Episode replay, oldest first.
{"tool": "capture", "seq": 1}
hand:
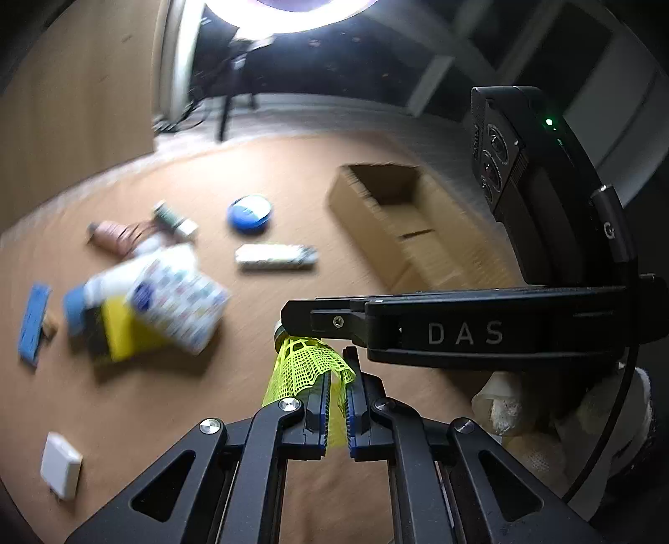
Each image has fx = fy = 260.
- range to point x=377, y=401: 8.0 cm.
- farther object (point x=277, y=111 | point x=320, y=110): Point x=320, y=110.
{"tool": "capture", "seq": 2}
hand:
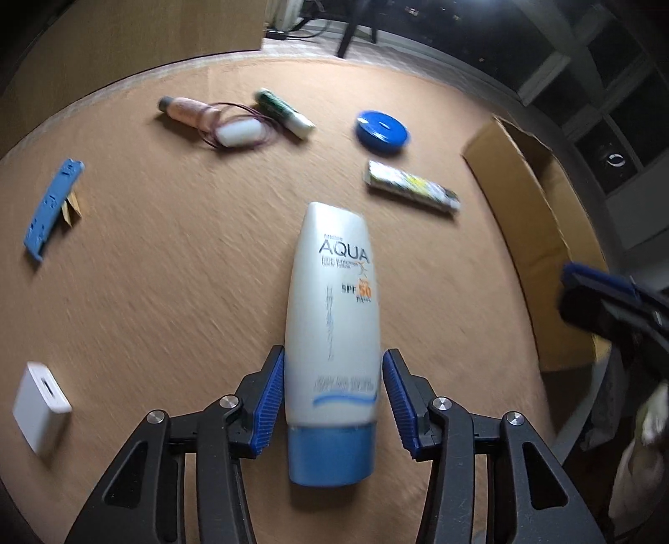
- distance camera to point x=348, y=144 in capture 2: 18.3 cm.
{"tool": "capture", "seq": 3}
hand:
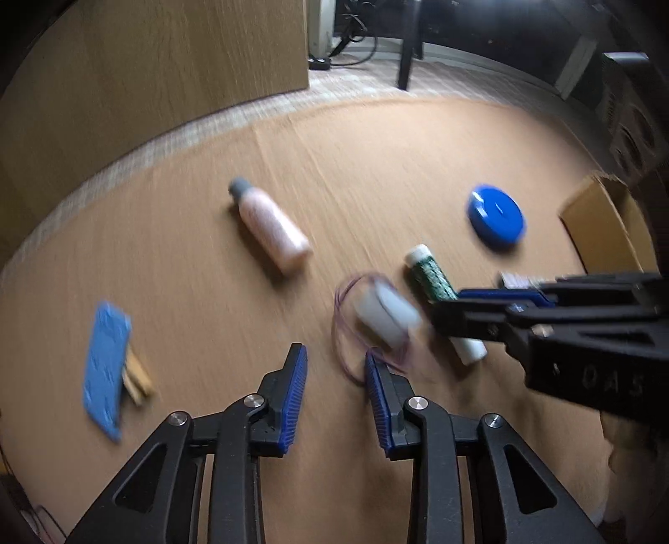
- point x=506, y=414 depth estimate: 10.9 cm.
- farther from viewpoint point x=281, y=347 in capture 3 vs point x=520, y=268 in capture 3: Point x=520, y=268 in capture 3.
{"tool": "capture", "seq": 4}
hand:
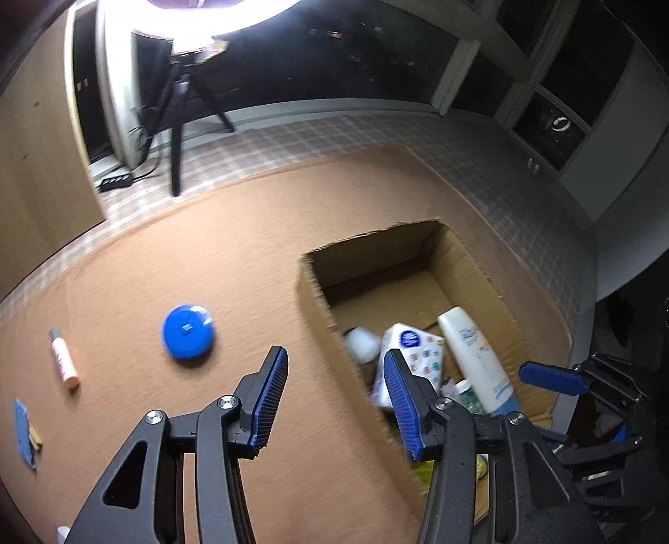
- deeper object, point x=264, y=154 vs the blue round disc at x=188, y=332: Point x=264, y=154.
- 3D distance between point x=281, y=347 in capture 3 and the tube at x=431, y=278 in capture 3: 8.1 cm.
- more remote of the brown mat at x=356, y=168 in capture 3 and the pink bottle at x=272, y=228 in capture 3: The brown mat.
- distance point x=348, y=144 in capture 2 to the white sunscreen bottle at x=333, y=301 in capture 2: 14.1 cm.
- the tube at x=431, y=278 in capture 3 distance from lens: 12.4 cm.
